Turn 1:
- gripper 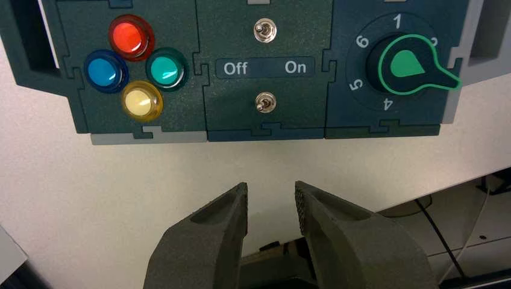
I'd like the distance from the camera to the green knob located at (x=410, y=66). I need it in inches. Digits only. 7.2
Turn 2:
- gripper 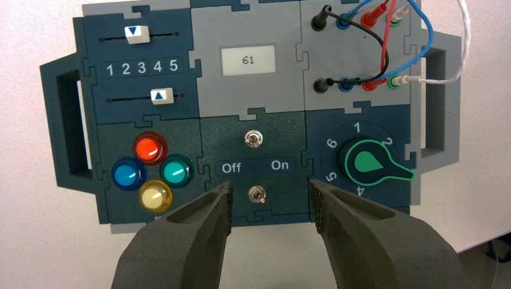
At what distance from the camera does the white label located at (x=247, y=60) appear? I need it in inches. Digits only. 9.5
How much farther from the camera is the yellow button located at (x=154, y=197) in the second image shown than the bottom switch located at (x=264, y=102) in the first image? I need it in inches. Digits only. 1.5
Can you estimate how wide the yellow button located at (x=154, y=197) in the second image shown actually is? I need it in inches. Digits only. 1.2
